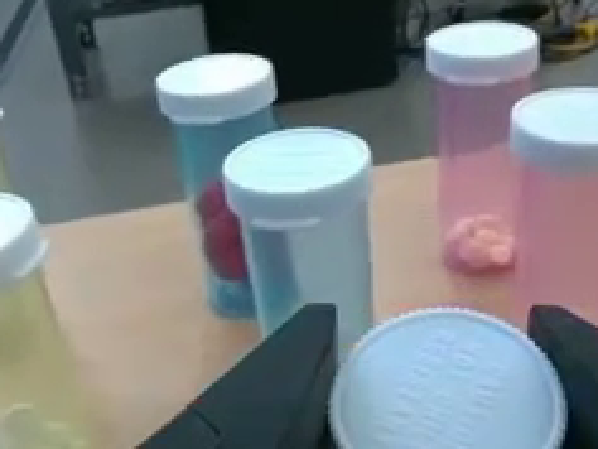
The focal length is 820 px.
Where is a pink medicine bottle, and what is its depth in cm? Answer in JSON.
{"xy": [480, 51], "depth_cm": 19.1}
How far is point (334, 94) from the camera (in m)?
2.623
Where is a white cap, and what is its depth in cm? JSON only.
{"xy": [445, 389], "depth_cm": 8.8}
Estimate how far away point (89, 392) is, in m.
0.191
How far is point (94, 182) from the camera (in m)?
2.242
